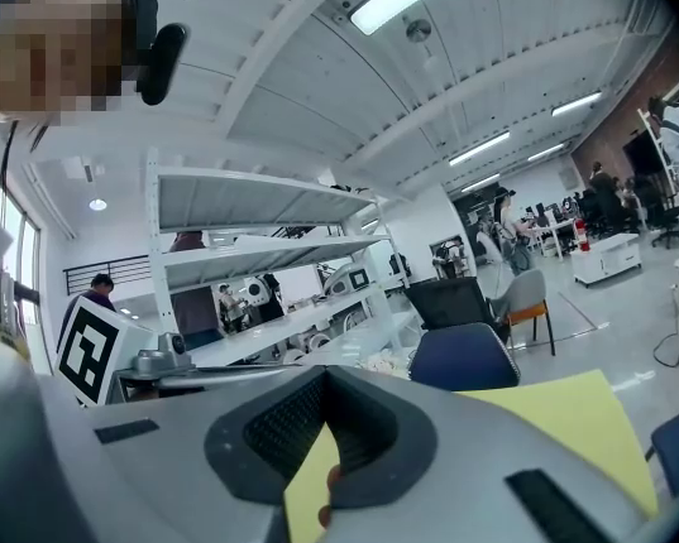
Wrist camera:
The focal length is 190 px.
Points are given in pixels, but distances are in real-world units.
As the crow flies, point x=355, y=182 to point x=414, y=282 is 12.5 feet.
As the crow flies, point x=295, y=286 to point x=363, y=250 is 8.7 feet.
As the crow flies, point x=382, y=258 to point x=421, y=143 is 12.2 feet.
